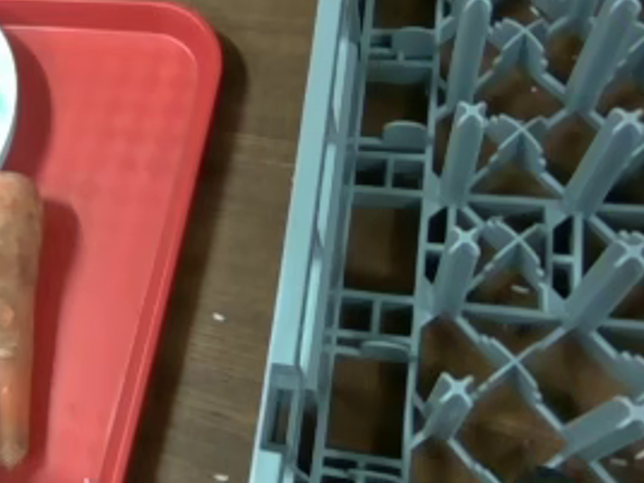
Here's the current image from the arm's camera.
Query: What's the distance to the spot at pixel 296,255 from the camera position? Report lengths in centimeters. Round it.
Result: 28 cm
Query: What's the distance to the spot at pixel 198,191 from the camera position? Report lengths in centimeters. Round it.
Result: 41 cm
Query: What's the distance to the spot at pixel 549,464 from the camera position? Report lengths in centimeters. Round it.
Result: 34 cm
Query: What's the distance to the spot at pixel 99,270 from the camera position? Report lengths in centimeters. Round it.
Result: 39 cm
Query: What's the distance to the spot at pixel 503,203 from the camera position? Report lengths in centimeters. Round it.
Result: 37 cm
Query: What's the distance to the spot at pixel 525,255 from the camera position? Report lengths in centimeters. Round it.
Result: 36 cm
